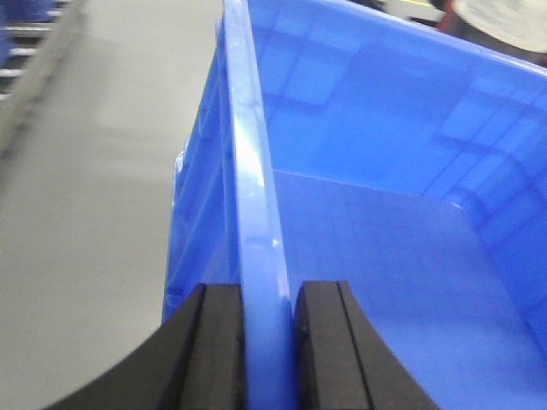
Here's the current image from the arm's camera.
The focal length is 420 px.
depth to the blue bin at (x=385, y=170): 15.8 in
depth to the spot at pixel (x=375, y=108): 13.6 in
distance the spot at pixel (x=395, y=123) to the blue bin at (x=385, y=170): 2.2 in
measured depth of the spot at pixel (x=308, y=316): 3.7 in
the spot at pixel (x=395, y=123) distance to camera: 14.1 in
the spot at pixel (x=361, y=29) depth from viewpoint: 12.0 in
